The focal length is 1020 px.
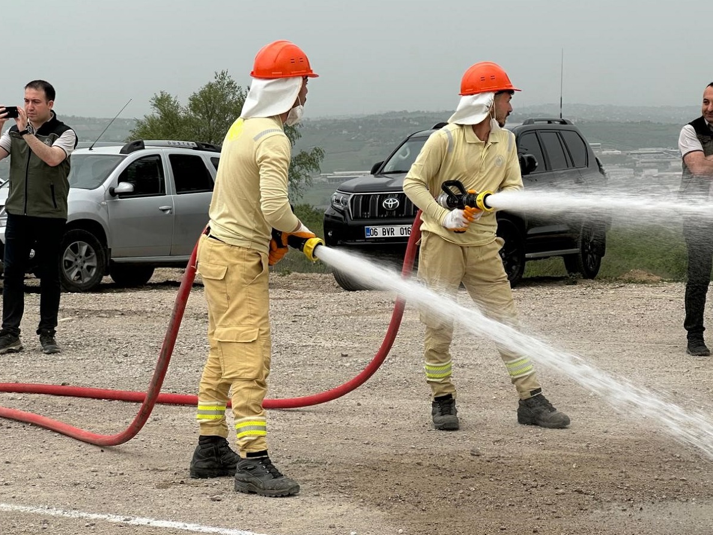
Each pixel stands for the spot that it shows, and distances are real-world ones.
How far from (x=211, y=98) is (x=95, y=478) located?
44.7m

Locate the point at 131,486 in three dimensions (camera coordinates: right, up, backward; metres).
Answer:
(-1.16, -1.12, -5.23)

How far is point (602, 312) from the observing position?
11.9 meters

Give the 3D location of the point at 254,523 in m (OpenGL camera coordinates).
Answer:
(-0.46, -1.16, -4.59)

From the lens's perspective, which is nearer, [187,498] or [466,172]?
[187,498]

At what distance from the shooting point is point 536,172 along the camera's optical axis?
45.6 ft

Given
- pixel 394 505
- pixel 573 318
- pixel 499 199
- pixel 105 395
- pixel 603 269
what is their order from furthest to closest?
1. pixel 603 269
2. pixel 573 318
3. pixel 105 395
4. pixel 499 199
5. pixel 394 505

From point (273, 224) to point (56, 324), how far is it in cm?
504

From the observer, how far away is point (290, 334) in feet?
33.9

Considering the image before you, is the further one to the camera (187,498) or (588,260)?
(588,260)

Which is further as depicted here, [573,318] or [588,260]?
[588,260]

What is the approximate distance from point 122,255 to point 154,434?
7.81 m

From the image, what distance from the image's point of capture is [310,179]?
6025cm

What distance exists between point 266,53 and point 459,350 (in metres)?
4.85

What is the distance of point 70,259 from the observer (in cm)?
1332

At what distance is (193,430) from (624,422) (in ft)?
9.13

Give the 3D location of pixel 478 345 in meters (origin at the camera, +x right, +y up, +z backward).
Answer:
(1.16, -0.75, -9.69)

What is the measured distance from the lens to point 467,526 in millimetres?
4586

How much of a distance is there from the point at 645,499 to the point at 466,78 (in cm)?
279

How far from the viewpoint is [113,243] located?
44.7 ft

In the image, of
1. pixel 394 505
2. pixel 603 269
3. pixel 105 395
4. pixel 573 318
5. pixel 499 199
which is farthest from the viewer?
pixel 603 269

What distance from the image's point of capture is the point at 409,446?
6015mm

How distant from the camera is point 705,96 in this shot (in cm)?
879
